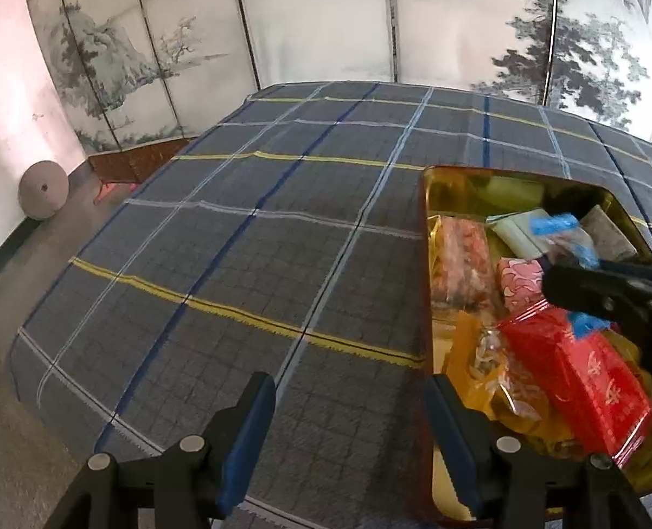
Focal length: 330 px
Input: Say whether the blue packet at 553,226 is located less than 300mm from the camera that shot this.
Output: Yes.
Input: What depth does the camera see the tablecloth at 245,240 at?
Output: 295mm.
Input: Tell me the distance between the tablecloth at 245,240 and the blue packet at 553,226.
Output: 244mm.
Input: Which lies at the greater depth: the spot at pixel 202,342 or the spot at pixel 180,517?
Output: The spot at pixel 202,342.
